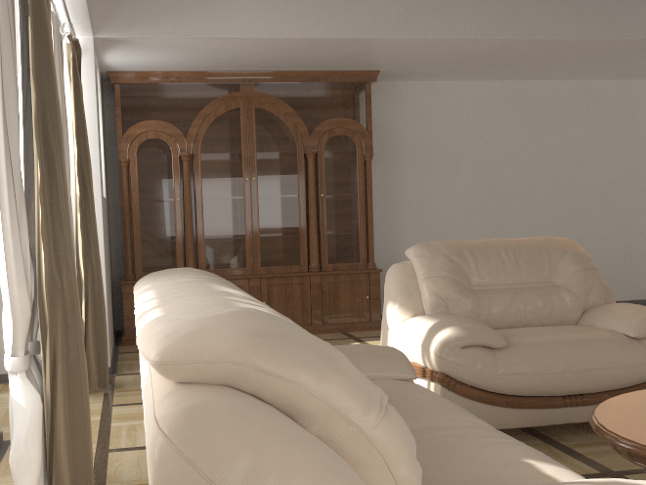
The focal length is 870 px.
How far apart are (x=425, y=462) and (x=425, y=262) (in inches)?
97.2

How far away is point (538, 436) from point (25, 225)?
8.21 ft

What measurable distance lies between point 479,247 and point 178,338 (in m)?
3.31

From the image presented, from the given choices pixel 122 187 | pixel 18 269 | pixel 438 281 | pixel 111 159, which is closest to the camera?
pixel 18 269

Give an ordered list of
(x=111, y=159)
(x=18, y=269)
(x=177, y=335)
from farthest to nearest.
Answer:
1. (x=111, y=159)
2. (x=18, y=269)
3. (x=177, y=335)

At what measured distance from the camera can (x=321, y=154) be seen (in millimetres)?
7668

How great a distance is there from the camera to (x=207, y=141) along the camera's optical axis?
24.4ft

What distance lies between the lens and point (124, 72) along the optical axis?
7236 millimetres

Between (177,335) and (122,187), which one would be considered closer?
(177,335)

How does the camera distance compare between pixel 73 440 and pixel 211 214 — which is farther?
pixel 211 214

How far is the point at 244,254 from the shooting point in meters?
7.55

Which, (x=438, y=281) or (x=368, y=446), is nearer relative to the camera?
(x=368, y=446)

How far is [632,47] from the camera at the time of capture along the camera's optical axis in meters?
7.07

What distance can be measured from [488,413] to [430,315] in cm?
56

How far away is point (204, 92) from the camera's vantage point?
293 inches

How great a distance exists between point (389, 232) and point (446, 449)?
6.33 m

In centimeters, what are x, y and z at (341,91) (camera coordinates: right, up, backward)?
(16, 133, -770)

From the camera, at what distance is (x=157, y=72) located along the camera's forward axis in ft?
23.9

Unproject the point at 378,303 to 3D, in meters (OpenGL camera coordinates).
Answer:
(0.50, -0.55, -7.77)

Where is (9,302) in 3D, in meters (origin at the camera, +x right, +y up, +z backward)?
(-1.04, -0.20, -2.84)

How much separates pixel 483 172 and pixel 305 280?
2.23 meters

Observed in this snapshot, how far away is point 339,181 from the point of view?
7718 millimetres

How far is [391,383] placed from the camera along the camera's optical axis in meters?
2.95
